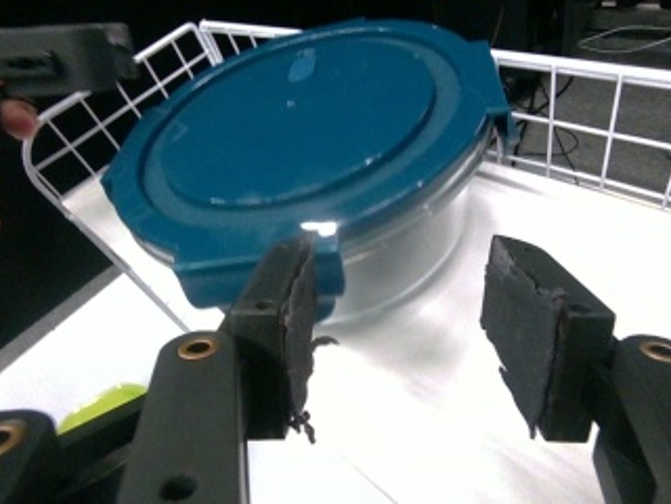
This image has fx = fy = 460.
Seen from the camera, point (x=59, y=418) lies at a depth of 450 mm.
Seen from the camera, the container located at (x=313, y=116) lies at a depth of 169 mm.
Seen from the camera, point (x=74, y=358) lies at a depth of 499 mm.
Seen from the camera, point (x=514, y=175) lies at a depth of 218 mm.
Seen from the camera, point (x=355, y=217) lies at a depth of 130 mm.
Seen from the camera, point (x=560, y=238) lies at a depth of 190 mm.
